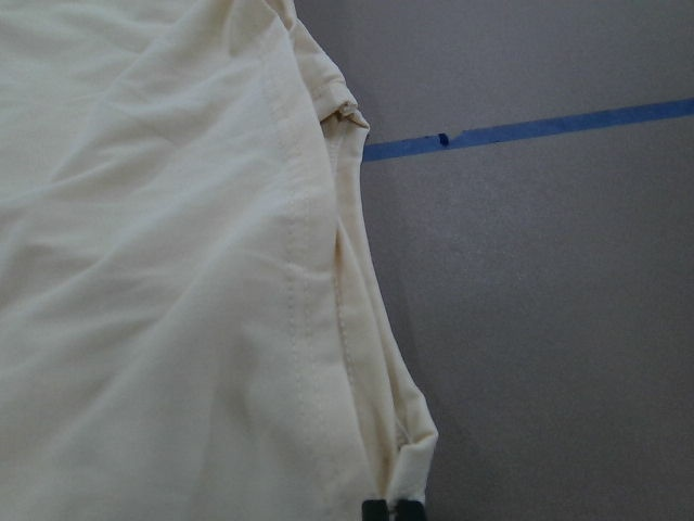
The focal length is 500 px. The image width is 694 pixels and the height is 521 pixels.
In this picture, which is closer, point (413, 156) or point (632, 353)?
point (632, 353)

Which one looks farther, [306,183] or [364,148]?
[364,148]

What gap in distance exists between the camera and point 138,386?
16.9 cm

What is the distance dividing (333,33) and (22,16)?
182mm

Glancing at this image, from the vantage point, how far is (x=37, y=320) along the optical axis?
0.619 feet

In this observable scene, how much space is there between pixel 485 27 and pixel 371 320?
189mm

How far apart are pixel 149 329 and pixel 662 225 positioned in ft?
0.681

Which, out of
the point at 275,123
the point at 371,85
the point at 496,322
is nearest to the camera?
the point at 496,322

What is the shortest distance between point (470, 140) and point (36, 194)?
19.6 cm

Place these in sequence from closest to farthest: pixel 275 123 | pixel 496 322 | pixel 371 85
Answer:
pixel 496 322 < pixel 275 123 < pixel 371 85

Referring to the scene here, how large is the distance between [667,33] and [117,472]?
1.060 feet

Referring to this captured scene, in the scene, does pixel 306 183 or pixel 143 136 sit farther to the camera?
pixel 143 136

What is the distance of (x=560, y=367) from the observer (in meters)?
0.182

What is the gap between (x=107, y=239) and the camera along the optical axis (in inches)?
8.05

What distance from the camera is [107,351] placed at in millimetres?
179

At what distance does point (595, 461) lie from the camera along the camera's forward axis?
165 millimetres

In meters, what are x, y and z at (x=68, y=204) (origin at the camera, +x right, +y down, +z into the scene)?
(-0.119, -0.023, 0.214)

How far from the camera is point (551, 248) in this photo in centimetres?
20.6

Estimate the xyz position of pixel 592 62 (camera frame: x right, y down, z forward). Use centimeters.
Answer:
(12.5, -10.1, 25.7)

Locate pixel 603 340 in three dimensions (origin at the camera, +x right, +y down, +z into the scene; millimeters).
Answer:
(94, 30, 185)

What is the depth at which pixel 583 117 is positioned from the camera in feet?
0.786

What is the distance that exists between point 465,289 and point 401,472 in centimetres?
7.5

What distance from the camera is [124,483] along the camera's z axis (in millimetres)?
156
